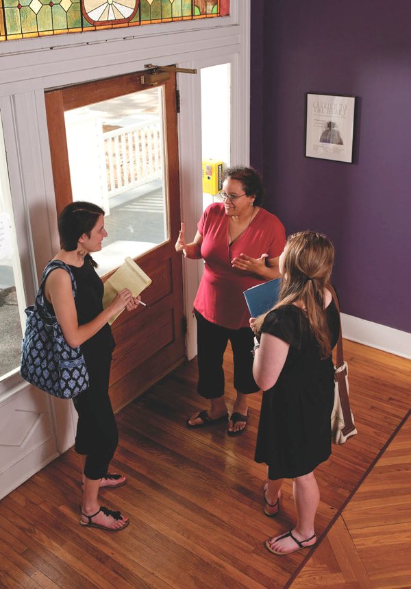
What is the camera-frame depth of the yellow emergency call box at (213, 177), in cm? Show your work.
Opposite edges: (212, 159), (212, 195)
True span across the line of sight ≈ 24.6 cm
Span in the image = 195 − 159 = 36 px
Focal length ≈ 620 px
Depth = focal length × true span / span in the image = 620 × 24.6 / 36 = 423.7 cm
